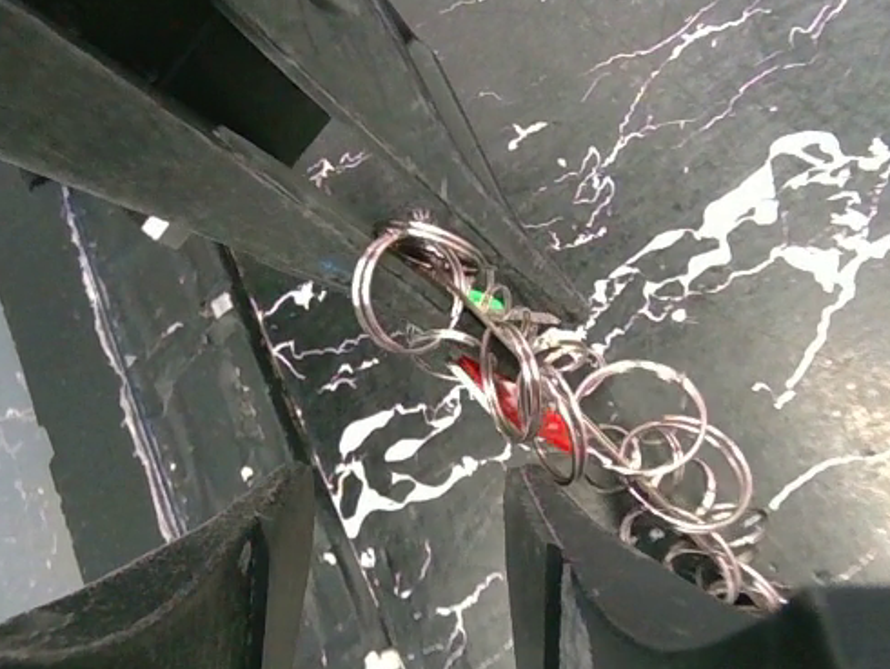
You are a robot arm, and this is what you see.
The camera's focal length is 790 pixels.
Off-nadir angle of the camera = 26°
